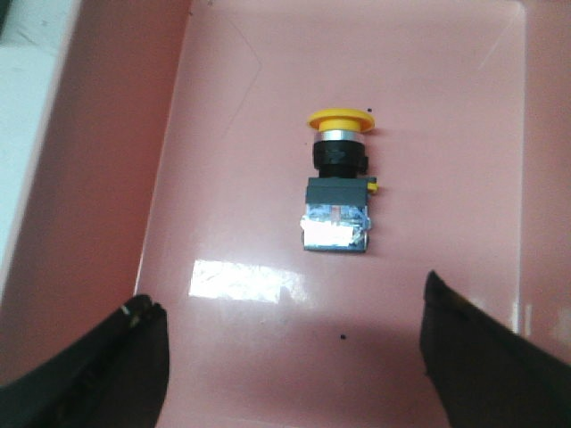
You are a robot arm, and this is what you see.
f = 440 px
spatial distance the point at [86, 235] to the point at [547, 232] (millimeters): 230
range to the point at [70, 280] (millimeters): 215
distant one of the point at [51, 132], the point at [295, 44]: point at [295, 44]
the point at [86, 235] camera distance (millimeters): 224
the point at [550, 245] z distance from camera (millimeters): 215
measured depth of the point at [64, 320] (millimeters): 213
